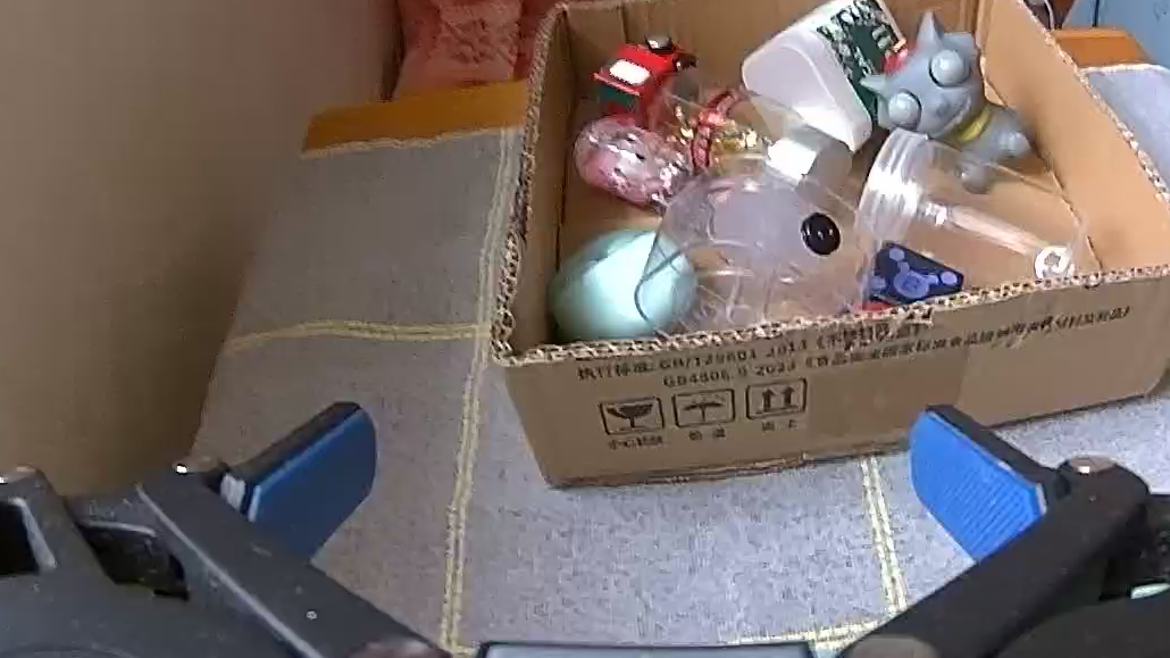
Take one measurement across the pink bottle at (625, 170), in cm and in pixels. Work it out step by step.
Actual span ≈ 3.4 cm
Opposite edges: (613, 197), (646, 130)
Span in the image = √((646 − 613)² + (197 − 130)²) = 75 px
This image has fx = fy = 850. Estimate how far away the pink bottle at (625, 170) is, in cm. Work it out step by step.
Distance = focal length × actual span / span in the image = 850 × 3.4 / 75 = 38.5 cm
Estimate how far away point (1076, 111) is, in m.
0.350
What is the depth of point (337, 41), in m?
0.731
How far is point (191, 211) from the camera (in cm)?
45.8
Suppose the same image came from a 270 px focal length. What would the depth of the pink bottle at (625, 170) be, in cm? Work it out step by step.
Distance = focal length × actual span / span in the image = 270 × 3.4 / 75 = 12.2 cm
